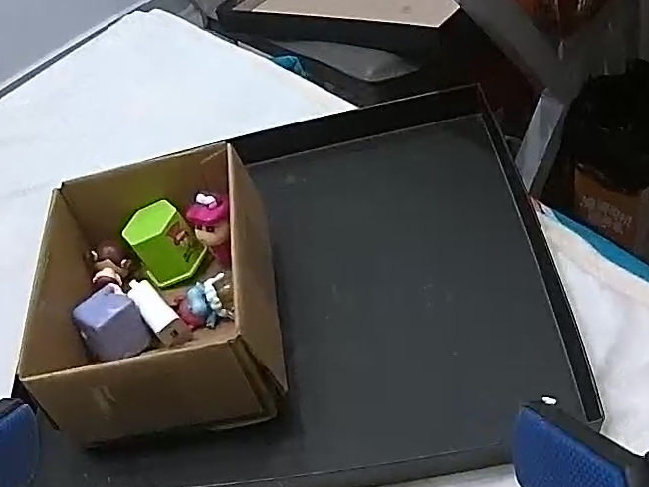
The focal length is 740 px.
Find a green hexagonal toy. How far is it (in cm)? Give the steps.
Position in the image: (162, 240)
Edge pixels: (137, 209), (191, 281)
Apparent size = √((191 - 137)² + (281 - 209)²) = 90 px
Physical size ≈ 7.5 cm
Depth = focal length · physical size / apparent size = 740 · 7.5 / 90 = 61.7 cm
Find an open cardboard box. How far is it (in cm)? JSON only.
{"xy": [152, 382], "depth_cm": 46.7}
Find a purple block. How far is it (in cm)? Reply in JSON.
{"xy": [109, 323], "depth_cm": 54.5}
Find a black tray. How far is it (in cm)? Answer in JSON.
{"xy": [401, 288], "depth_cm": 57.3}
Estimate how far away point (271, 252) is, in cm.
63.4
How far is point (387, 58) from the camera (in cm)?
84.8
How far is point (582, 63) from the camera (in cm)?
91.3
